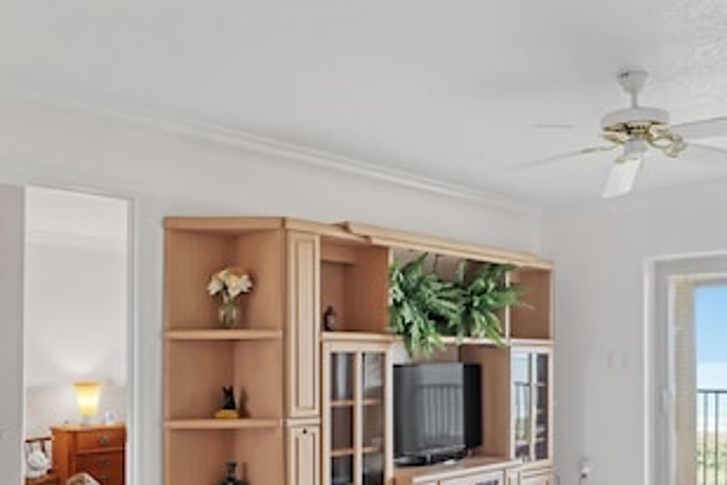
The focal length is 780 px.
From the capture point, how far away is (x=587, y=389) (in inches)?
222

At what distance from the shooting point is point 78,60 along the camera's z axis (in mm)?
3321

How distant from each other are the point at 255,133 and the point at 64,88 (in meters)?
0.95

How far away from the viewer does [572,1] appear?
8.52 feet

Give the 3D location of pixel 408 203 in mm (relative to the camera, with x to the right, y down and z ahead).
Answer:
(306, -241, 5160)

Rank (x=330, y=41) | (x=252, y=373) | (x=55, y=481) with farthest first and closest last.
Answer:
(x=55, y=481) → (x=252, y=373) → (x=330, y=41)

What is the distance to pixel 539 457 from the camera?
5.30m

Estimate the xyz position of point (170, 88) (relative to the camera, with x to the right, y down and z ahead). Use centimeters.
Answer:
(-81, -64, 362)

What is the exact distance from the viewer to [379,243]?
4.45 metres

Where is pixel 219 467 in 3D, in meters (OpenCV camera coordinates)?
(-0.73, 1.16, 4.06)

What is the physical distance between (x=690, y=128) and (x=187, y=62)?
199 cm

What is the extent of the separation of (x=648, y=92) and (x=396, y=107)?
3.75 feet

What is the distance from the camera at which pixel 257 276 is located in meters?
4.11

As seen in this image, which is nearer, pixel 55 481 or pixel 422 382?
pixel 422 382

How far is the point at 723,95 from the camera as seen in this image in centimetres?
337

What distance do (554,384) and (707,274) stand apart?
4.49ft

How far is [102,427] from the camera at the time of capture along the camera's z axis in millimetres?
6947

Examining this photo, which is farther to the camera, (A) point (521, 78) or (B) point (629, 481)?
(B) point (629, 481)

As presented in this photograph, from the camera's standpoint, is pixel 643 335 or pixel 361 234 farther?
pixel 643 335

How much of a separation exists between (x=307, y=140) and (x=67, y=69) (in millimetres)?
1297

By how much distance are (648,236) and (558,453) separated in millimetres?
1774

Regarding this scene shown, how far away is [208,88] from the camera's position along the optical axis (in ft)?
11.8

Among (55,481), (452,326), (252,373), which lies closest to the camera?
(252,373)
